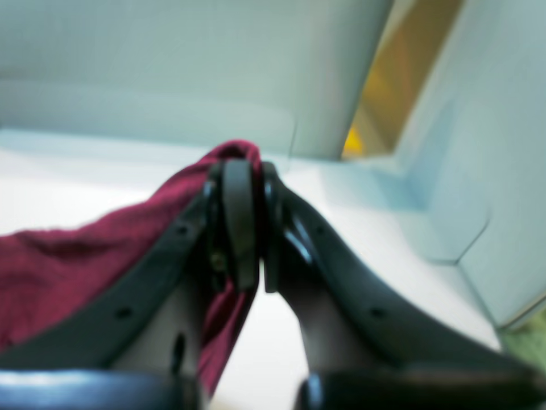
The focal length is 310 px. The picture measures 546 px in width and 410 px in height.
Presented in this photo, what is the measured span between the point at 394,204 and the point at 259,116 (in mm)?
286

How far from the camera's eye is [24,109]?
0.56 metres

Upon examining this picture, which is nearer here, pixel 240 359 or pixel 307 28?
pixel 240 359

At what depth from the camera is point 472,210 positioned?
1.458 feet

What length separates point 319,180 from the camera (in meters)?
0.59

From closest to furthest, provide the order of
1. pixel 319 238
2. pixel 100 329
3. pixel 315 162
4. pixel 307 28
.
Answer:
pixel 100 329 → pixel 319 238 → pixel 307 28 → pixel 315 162

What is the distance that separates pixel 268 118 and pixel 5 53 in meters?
0.45

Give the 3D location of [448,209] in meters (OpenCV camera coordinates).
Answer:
(0.265, 0.007, 0.489)

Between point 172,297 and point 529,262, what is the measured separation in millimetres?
429

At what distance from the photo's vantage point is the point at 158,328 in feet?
0.20

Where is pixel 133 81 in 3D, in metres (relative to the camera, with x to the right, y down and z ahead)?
(-0.238, -0.210, 0.516)

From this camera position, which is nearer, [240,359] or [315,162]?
[240,359]

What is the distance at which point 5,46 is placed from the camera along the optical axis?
47.9 centimetres

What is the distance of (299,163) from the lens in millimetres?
617

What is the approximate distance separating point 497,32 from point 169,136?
518 mm

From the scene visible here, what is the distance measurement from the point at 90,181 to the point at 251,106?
0.30 metres

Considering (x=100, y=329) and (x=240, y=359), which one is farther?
(x=240, y=359)

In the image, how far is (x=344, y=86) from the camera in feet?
1.69

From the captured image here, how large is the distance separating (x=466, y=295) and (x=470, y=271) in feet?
0.11

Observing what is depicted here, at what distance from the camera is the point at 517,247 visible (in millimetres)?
377

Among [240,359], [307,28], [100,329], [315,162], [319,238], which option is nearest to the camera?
[100,329]

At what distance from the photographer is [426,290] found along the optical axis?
43.5cm

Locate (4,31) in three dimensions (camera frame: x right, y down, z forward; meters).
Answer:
(-0.424, -0.275, 0.462)
